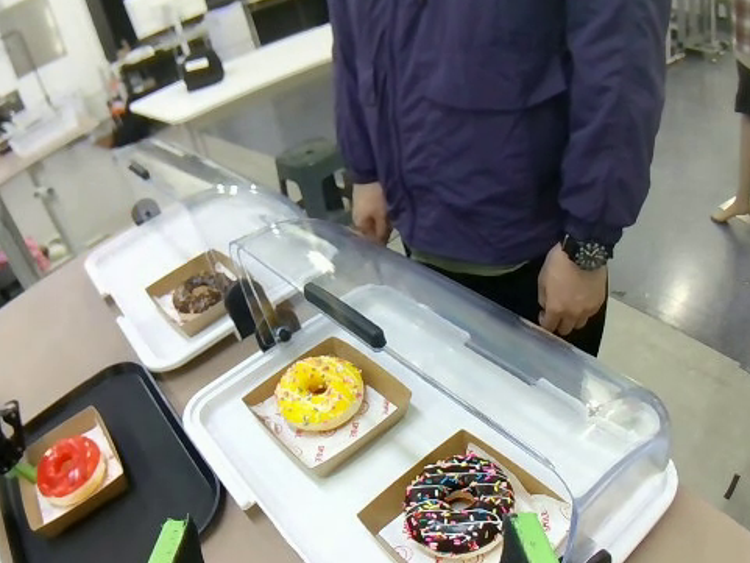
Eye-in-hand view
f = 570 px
> In this image, which is closer: the shallow square brown cardboard holder at (378,378) or the sprinkled donut at (471,479)?
A: the sprinkled donut B: the shallow square brown cardboard holder
A: the sprinkled donut
> Quick check: width of the sprinkled donut at (471,479)?
A: 191 mm B: 804 mm C: 392 mm D: 93 mm
D: 93 mm
